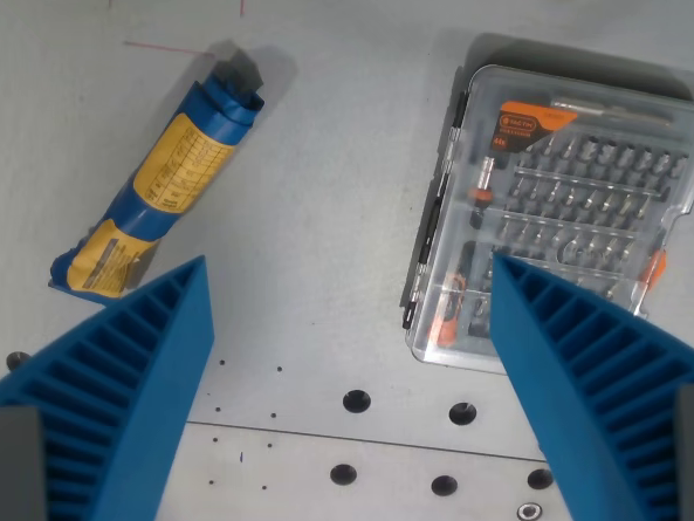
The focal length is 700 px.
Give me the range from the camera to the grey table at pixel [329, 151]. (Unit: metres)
0.39
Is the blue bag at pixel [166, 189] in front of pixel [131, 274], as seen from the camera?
yes
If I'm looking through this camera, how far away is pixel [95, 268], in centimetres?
39
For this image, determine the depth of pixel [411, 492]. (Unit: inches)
20
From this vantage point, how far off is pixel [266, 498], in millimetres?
505
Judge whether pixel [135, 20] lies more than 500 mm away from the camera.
no
